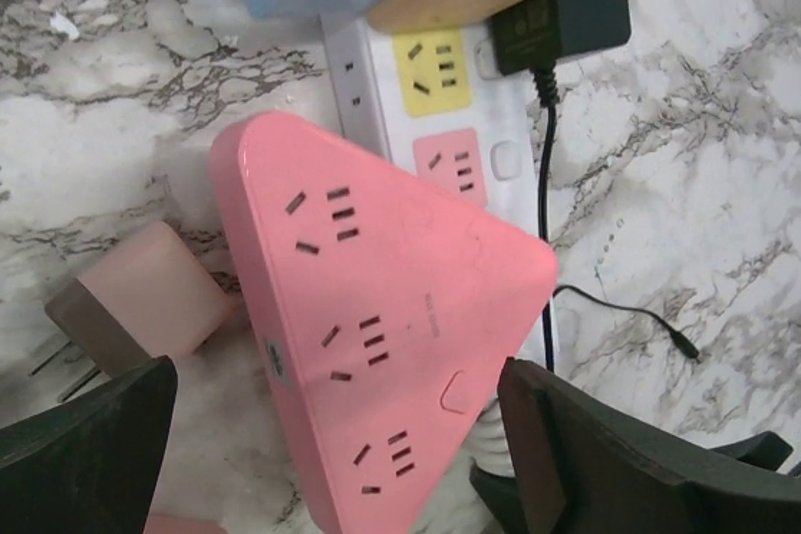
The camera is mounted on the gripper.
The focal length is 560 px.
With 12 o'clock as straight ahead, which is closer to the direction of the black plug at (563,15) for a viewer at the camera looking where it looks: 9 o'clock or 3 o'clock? 3 o'clock
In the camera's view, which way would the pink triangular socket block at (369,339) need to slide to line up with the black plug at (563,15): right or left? right
